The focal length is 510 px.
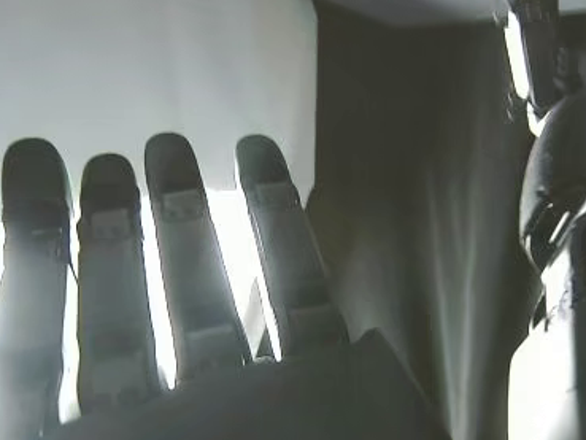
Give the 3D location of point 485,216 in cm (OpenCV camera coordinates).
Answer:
(24.6, -0.5, 64.2)

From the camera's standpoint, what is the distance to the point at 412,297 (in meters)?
0.677

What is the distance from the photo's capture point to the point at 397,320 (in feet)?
2.232

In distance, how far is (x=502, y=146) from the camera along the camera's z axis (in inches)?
24.92

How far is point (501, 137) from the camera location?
2.078ft

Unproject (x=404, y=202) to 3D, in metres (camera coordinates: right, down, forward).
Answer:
(0.146, -0.022, 0.670)

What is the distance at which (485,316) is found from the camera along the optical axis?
2.119 ft

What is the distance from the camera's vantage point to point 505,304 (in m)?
0.637

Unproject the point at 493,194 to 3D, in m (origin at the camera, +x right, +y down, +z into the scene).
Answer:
(0.253, -0.033, 0.638)

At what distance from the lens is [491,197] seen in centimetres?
63.8

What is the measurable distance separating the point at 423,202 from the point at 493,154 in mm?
103

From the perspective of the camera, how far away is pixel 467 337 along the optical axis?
652 millimetres

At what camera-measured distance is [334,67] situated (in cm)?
58.7
